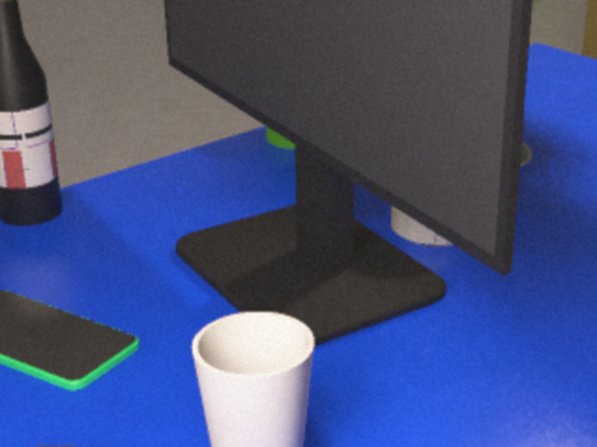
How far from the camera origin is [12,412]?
798 millimetres

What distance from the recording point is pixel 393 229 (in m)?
1.028

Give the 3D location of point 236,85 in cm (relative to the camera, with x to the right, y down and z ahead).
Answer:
(-5.5, -12.6, 99.3)

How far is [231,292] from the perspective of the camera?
0.922 metres

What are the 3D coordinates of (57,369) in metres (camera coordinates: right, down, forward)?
(-0.178, 0.108, 0.830)

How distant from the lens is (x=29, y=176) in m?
1.044

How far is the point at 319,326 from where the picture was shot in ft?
2.856

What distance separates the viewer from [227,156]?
1.211 m

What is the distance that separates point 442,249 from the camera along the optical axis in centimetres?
100.4

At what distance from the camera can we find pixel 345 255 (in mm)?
951
